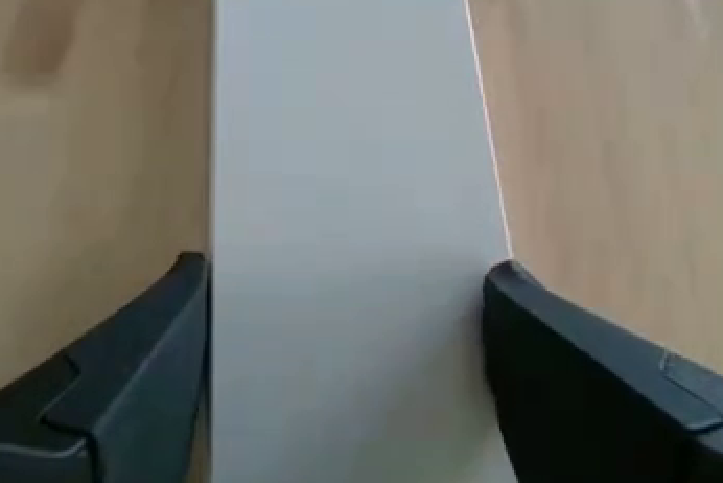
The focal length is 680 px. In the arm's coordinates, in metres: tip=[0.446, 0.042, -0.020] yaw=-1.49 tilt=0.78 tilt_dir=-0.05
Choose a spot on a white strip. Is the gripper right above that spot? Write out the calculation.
White strip: at (358, 226)
Spot straight below the gripper: (350, 299)
Offset right in the picture ≈ -0.001 m
Offset up in the picture ≈ 0.007 m
Picture right, in the arm's axes = (cos(yaw), sin(yaw)) = (cos(-1.49), sin(-1.49)) = (0.081, -0.997)
Picture up, in the arm's axes = (-sin(yaw), cos(yaw)) = (0.997, 0.081)
Move = offset right × picture right + offset up × picture up = -0.001 × (0.081, -0.997) + 0.007 × (0.997, 0.081) = (0.007, 0.002) m
Target = tip + move = (0.446, 0.042) + (0.007, 0.002) = (0.453, 0.044) m
Length of the move = √(0.007² + 0.002²) = 0.007 m
Lined up (within 0.02 m)? 0.007 < 0.02, so yes
